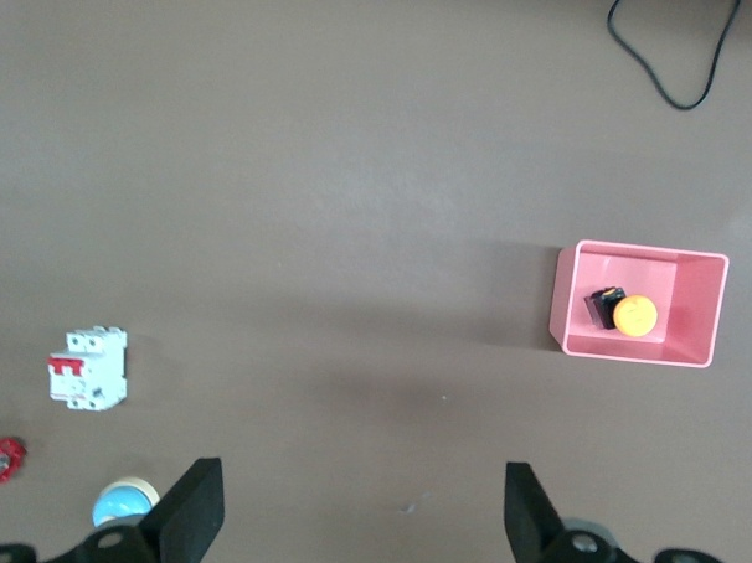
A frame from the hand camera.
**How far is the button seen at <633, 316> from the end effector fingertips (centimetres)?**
35.7

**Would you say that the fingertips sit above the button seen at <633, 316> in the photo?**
no

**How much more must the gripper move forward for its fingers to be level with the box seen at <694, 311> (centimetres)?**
31.9

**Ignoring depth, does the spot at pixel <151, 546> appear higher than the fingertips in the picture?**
no

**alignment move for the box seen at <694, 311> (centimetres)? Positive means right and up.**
31.2, 1.0

